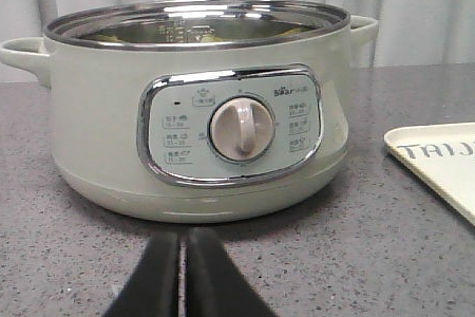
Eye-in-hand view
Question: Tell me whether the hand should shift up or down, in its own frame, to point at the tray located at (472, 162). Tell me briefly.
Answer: It's down.

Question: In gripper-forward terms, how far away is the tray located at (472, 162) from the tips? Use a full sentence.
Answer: The approach-axis offset between the TCP and the tray located at (472, 162) is 0.301 metres.

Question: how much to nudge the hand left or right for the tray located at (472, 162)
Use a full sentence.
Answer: The side offset from the fingertips to the tray located at (472, 162) works out to 0.256 metres right.

